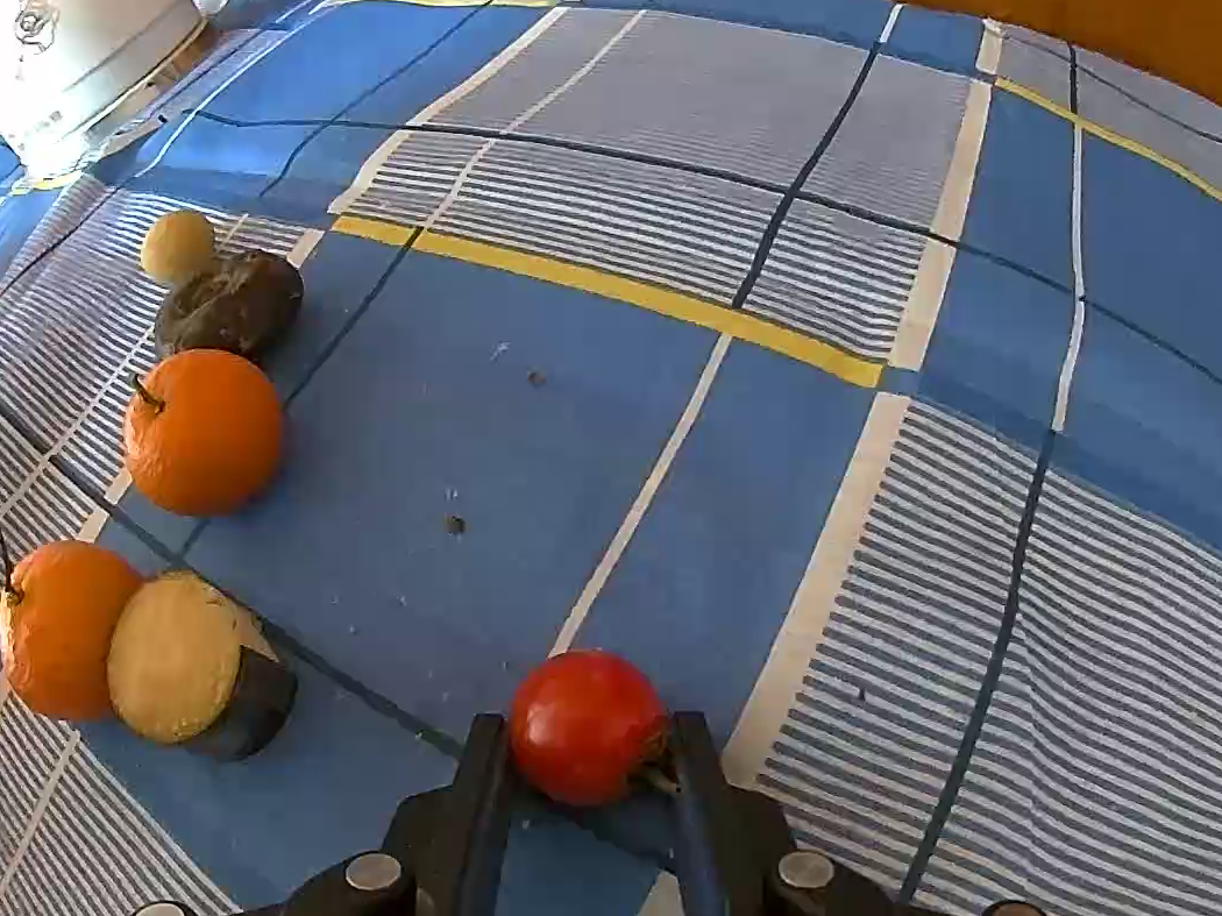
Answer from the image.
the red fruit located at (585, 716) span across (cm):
2.2
